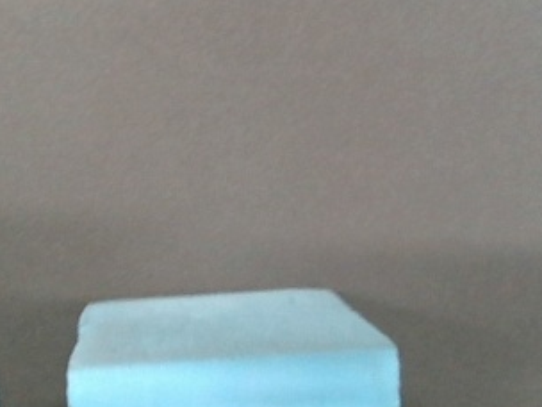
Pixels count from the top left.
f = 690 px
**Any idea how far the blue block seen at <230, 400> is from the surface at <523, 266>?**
About 9.4 cm, straight-line.

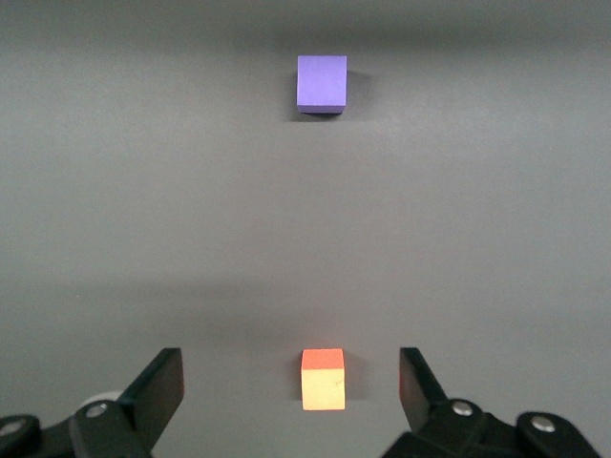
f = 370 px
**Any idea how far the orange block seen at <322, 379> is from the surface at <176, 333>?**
About 24.1 cm, straight-line.

